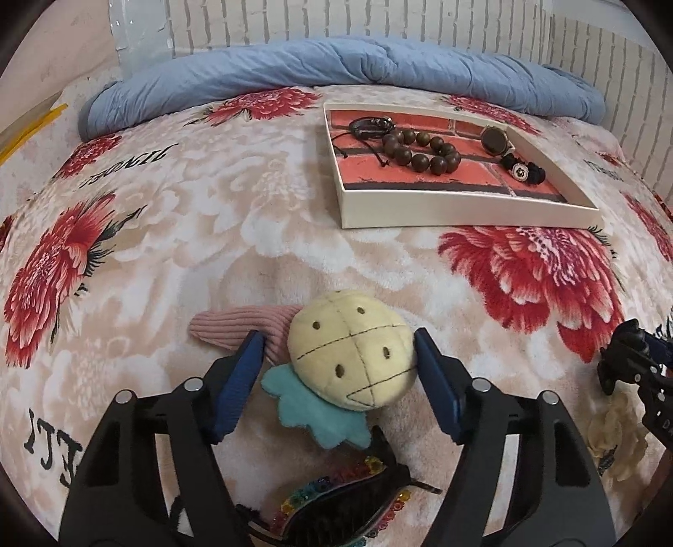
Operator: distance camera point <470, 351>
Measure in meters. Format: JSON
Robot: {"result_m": 0.133}
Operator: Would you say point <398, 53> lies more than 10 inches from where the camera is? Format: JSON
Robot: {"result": true}
